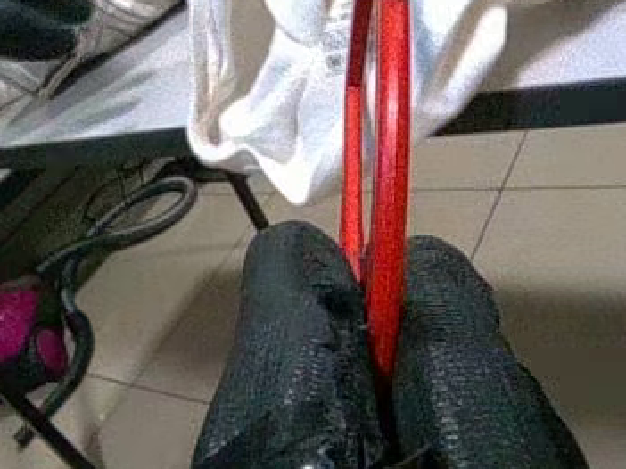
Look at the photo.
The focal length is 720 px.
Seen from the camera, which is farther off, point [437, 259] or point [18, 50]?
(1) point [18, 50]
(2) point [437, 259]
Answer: (1)
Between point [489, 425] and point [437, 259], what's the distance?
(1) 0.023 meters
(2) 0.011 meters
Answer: (1)
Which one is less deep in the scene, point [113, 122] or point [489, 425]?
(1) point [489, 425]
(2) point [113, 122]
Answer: (1)
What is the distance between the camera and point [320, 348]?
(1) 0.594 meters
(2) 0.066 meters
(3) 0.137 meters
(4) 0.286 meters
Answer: (2)
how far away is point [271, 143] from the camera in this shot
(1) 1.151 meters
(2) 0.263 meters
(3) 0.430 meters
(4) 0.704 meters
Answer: (2)
